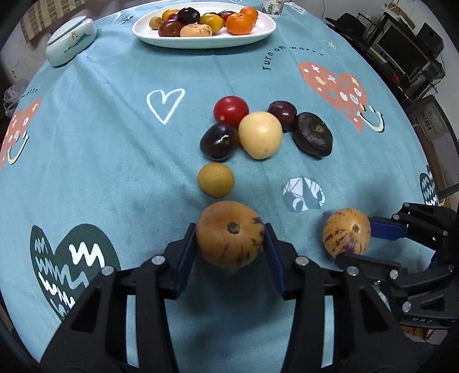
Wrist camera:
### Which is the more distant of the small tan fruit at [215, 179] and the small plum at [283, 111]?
small plum

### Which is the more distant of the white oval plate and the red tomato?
white oval plate

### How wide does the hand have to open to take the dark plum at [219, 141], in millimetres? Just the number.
27

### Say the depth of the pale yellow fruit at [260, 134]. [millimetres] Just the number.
129

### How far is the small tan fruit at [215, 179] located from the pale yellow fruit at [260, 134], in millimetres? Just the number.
48

